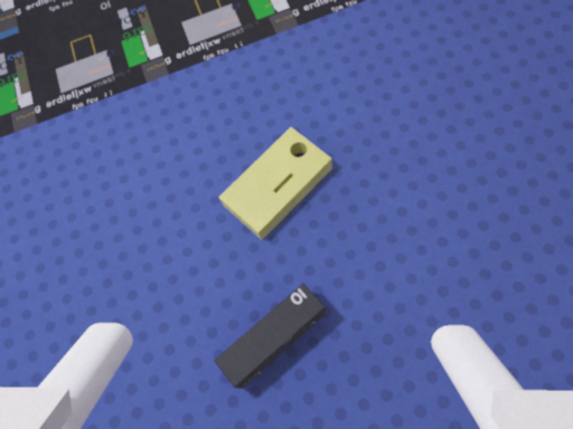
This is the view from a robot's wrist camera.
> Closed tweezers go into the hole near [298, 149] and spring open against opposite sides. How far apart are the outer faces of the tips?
1.8 cm
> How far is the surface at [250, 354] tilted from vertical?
90°
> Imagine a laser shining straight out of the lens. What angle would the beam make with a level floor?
68°
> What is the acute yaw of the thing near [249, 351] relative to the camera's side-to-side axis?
40°
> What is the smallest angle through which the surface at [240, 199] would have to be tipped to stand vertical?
90°
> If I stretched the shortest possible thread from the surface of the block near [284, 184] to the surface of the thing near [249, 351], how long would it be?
6.8 cm
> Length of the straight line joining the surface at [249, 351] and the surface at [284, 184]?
16.2 cm
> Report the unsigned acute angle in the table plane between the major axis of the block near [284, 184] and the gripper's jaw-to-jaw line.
47°
